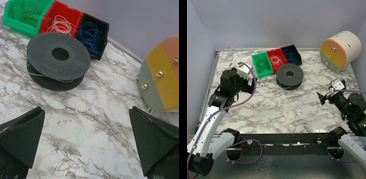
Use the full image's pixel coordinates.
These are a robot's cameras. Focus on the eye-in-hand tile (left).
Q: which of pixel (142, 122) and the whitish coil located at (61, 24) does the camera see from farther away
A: whitish coil located at (61, 24)
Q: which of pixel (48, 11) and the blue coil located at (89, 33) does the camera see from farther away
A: blue coil located at (89, 33)
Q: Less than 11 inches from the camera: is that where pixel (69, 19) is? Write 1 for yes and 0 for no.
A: 0
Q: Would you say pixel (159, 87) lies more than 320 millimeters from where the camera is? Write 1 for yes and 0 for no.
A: 1
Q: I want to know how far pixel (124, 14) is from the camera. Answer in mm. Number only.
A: 615
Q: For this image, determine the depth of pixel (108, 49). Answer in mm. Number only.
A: 662
